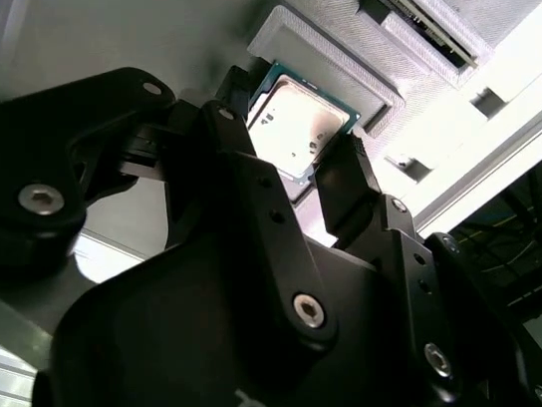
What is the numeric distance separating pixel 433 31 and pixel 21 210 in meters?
0.113

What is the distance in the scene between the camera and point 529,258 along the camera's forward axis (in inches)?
56.40

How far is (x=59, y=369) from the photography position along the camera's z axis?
54 mm

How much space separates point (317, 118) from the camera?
142mm

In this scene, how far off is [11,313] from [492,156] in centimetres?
18.8

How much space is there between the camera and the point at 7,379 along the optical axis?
0.931ft

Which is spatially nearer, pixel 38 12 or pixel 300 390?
pixel 300 390

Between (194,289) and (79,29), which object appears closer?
(194,289)

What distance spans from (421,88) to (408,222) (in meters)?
0.058

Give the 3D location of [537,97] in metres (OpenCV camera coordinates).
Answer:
(0.109, -0.043, 0.162)

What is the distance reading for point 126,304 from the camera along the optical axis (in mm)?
62

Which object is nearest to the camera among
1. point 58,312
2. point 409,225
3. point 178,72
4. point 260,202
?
point 58,312

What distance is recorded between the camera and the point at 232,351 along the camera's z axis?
0.066m

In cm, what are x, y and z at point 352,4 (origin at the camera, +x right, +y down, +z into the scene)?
(2.7, -6.6, 13.1)

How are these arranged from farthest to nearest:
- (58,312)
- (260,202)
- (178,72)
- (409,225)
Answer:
(178,72), (409,225), (260,202), (58,312)

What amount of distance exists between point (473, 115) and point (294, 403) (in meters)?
0.148

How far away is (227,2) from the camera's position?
130 millimetres

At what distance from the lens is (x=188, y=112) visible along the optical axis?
0.119 meters

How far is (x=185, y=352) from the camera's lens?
0.062m

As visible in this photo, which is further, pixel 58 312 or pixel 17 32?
pixel 17 32

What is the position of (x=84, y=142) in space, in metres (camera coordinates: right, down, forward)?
(-0.039, -0.013, 0.082)

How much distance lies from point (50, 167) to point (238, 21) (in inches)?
3.52
